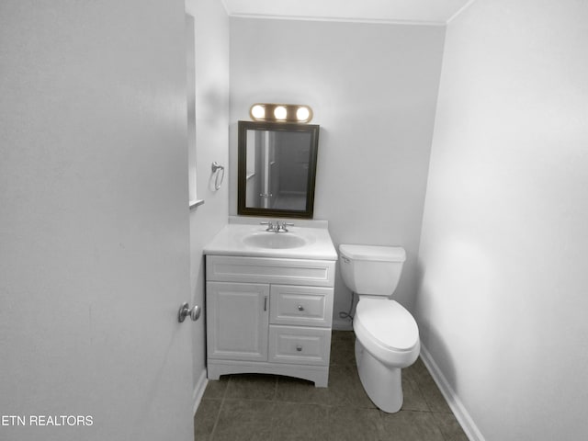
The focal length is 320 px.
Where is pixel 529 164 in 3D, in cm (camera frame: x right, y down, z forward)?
(97, -23, 131)

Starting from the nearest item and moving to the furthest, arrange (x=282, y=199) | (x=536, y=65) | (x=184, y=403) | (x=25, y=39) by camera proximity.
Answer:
(x=25, y=39) < (x=184, y=403) < (x=536, y=65) < (x=282, y=199)

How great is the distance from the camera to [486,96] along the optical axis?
163 centimetres

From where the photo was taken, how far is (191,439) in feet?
3.55

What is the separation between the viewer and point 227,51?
215cm

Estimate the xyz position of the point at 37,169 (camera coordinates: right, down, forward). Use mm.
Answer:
(-353, -70, 438)

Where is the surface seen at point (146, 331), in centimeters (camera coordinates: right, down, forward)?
(-35, 26, 75)

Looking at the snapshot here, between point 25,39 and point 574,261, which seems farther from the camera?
point 574,261

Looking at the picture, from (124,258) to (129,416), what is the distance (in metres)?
0.35

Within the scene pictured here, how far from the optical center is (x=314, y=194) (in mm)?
2395

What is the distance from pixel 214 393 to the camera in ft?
6.19

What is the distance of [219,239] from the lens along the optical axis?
2027 millimetres

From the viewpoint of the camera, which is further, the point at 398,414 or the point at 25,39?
the point at 398,414

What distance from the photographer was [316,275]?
1854 mm

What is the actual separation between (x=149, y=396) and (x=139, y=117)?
65 cm

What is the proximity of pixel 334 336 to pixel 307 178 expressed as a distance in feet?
4.16

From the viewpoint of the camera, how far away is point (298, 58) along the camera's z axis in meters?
2.20

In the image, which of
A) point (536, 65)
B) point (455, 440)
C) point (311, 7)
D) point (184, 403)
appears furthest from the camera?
point (311, 7)

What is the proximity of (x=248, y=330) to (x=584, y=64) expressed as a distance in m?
1.92

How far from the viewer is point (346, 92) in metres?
2.25

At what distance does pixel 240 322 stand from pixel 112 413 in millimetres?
1296

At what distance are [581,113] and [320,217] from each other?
1.60 meters

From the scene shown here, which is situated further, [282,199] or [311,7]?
[282,199]
